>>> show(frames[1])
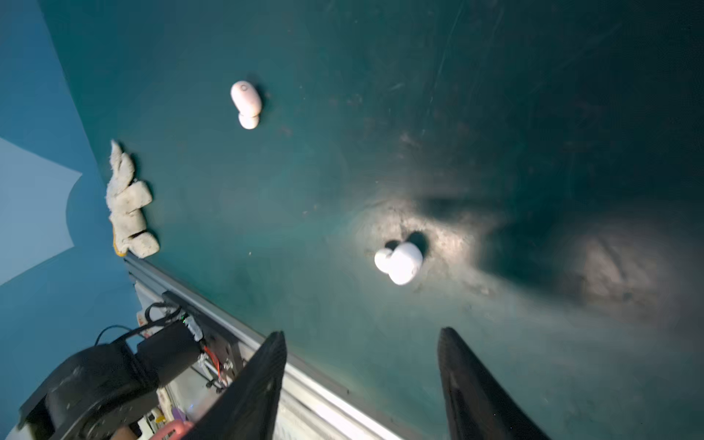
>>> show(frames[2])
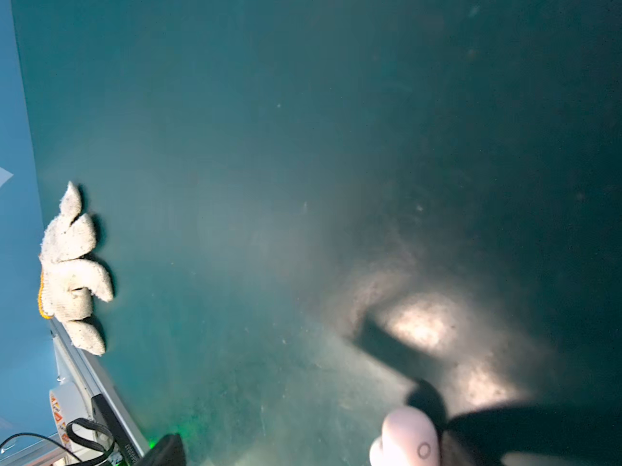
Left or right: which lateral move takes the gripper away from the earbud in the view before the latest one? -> right
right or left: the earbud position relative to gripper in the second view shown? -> right
